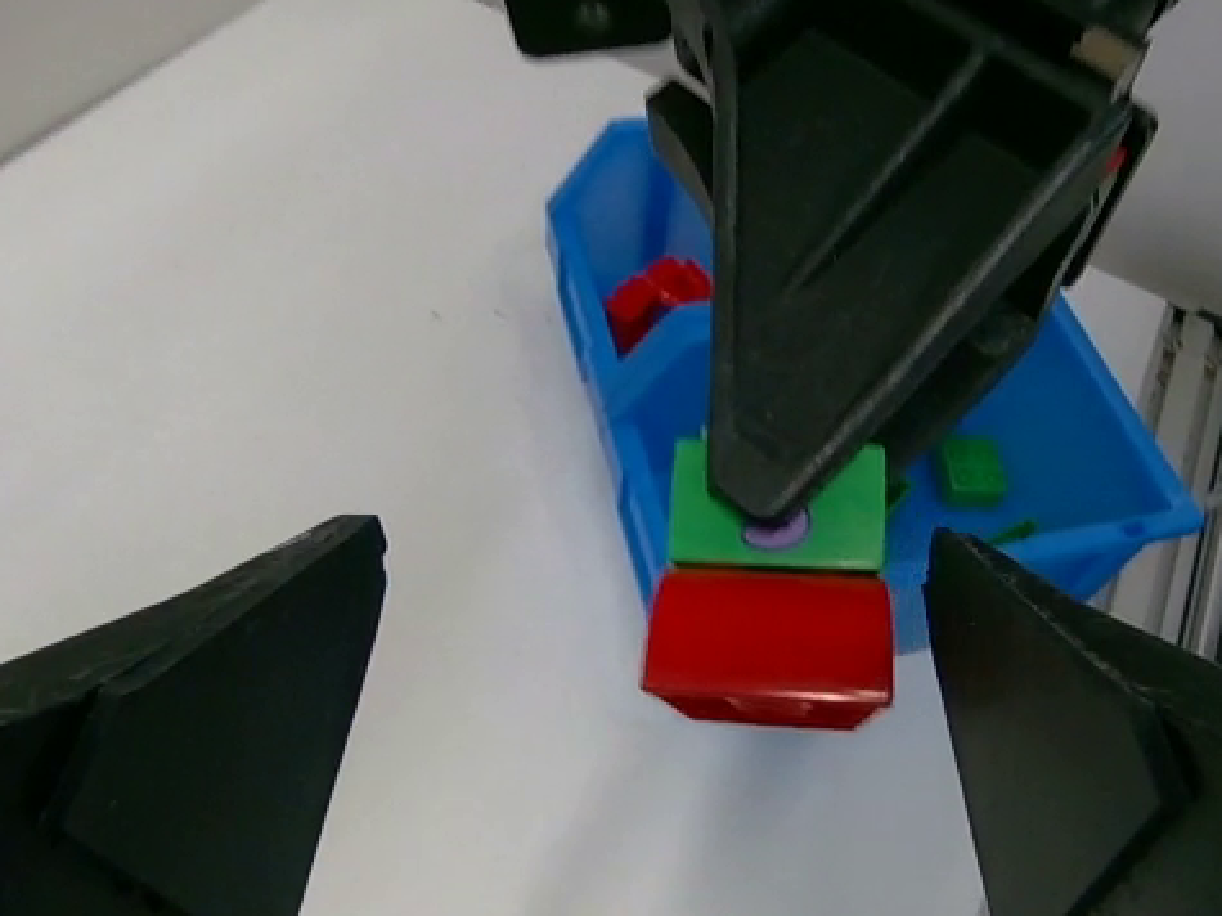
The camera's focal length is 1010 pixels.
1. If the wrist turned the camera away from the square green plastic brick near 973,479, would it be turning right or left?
Left
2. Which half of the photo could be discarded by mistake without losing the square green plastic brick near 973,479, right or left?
Left
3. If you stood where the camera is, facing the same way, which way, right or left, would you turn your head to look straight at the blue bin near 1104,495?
Right
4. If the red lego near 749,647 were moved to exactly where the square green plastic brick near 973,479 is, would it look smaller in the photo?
Yes
